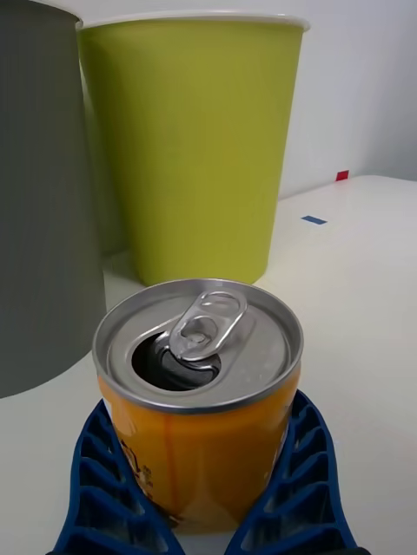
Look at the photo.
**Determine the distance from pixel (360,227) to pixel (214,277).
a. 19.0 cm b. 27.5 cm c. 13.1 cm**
b. 27.5 cm

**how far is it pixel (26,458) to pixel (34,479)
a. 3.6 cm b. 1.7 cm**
b. 1.7 cm

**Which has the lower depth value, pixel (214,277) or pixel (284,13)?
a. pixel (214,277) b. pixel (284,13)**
a. pixel (214,277)

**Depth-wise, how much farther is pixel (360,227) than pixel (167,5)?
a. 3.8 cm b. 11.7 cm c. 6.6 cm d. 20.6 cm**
b. 11.7 cm

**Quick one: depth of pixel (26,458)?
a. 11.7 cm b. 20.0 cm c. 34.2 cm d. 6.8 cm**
b. 20.0 cm

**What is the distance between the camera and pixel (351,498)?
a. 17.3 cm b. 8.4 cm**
a. 17.3 cm

